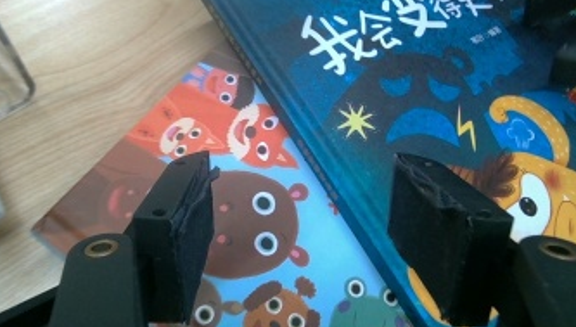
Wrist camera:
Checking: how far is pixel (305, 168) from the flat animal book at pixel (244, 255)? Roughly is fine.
Around 44mm.
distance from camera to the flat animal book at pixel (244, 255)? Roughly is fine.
Somewhere near 137mm.
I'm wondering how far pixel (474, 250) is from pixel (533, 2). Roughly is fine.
Best guess: 185mm.
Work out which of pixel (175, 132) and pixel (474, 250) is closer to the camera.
Pixel (474, 250), I think.
